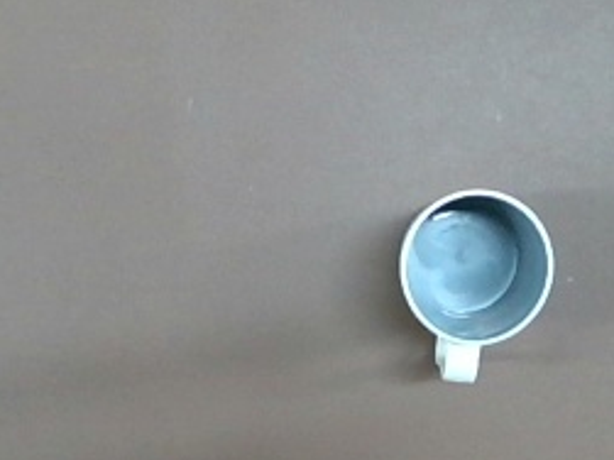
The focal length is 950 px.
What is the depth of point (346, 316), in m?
0.61
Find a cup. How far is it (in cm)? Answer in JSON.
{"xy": [473, 250], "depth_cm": 59.8}
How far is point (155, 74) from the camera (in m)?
0.60
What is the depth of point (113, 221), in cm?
61.4
